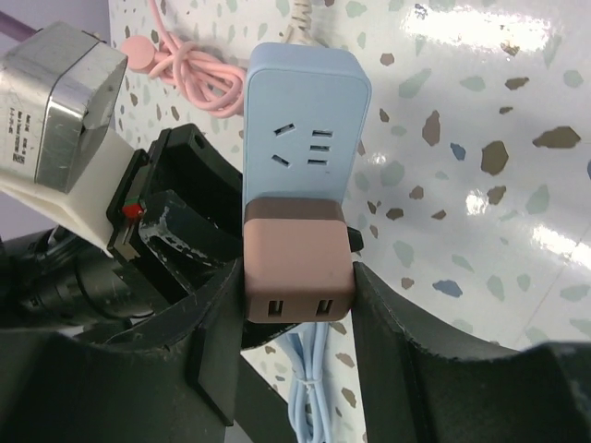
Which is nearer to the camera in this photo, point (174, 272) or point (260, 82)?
point (260, 82)

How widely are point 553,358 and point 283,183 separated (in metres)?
0.122

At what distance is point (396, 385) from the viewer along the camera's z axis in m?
0.074

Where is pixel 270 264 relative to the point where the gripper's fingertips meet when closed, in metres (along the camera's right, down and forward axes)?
(-0.010, -0.004, -0.018)

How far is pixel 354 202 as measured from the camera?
0.913 feet

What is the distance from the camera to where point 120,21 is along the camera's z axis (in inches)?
18.67

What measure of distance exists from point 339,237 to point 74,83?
10.0cm

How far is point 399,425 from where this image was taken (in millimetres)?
74

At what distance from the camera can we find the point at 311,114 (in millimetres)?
128

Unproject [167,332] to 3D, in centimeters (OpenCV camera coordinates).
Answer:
(-2.9, 2.3, 7.8)

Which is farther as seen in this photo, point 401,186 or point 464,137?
point 401,186

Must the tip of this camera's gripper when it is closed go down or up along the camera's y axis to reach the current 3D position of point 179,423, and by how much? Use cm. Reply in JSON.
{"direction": "down", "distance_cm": 2.0}

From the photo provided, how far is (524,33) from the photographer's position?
0.180 meters

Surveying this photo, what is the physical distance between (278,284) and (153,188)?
0.238 ft

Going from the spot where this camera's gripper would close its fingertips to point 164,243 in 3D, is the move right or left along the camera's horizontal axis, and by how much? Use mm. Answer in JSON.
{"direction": "left", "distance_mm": 53}

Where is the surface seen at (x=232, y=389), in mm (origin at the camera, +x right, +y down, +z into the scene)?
(-22, 50, 111)

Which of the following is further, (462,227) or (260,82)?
(462,227)

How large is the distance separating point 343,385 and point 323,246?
24.2cm

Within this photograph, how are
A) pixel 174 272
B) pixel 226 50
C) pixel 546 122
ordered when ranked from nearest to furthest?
1. pixel 174 272
2. pixel 546 122
3. pixel 226 50

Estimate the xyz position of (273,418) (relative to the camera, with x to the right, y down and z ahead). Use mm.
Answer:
(-34, 226, 425)

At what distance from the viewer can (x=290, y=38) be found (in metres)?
0.247

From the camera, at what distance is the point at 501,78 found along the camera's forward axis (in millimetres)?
191

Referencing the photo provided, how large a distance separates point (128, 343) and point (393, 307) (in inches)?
2.47

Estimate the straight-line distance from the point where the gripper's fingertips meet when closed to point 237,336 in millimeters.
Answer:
41

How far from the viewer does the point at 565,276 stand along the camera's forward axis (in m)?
0.192

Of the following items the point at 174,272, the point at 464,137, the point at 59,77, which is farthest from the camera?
the point at 464,137

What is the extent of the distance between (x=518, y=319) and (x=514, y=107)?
0.400 ft
